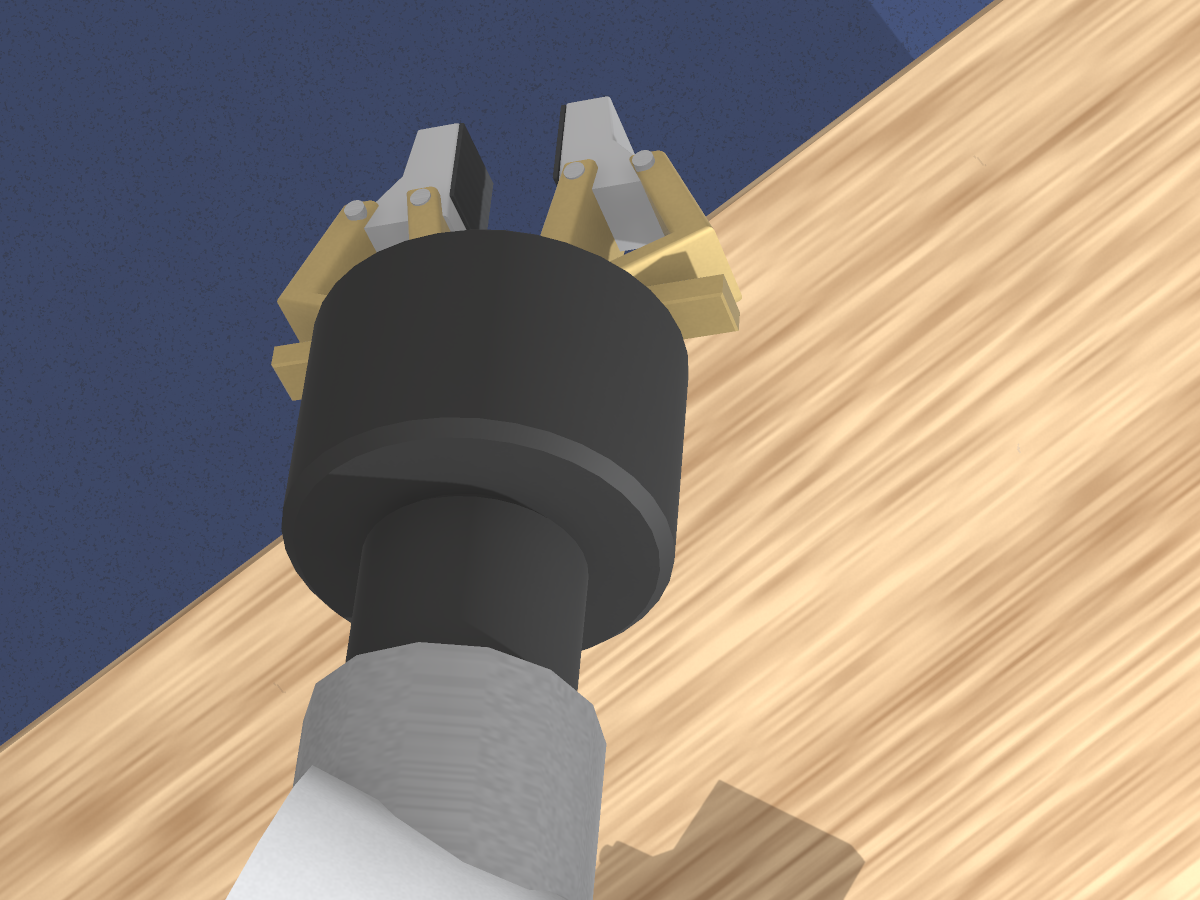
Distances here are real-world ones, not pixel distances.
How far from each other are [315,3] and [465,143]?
113.2 cm

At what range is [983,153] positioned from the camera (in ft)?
3.642

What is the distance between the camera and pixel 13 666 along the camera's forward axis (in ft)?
5.969

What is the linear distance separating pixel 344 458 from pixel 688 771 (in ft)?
1.514

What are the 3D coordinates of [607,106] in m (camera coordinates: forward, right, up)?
(0.726, 0.002, 0.073)

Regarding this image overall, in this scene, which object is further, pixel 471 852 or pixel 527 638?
pixel 527 638

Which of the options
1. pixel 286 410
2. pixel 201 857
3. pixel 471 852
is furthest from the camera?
pixel 286 410

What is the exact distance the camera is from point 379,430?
25.42 inches

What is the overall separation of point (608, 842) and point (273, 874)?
1.731 feet

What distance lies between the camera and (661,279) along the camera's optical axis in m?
0.696

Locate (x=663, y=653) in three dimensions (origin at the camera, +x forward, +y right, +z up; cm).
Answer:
(109.7, 2.0, -6.5)

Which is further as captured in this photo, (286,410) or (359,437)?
(286,410)

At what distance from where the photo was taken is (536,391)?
64.8cm

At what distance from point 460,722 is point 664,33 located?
1268 millimetres

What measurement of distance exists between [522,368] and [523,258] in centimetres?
2.8

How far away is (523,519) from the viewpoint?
65.0cm

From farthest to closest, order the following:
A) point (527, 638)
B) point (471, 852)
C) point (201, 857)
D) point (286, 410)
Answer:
point (286, 410)
point (201, 857)
point (527, 638)
point (471, 852)

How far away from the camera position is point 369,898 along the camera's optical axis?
572 mm

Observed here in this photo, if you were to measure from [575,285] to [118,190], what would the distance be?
1.204 metres

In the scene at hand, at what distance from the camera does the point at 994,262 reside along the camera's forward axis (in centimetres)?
110.7

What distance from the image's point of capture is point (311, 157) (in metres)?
1.841

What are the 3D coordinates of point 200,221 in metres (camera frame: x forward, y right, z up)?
(1.838, -0.215, 0.123)

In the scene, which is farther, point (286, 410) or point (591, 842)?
point (286, 410)
